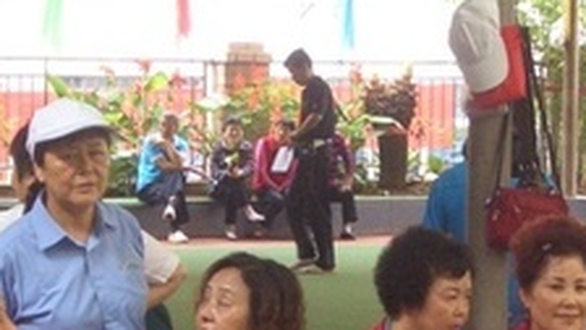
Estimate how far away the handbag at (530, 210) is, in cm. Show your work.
Edge pixels: (486, 243), (564, 196)
Real span ≈ 23.3 cm
Span in the image = sqrt((564 - 486)^2 + (243 - 196)^2) = 91 px
Focal length ≈ 2810 px
Depth = focal length * real span / span in the image = 2810 * 23.3 / 91 = 719.5 cm
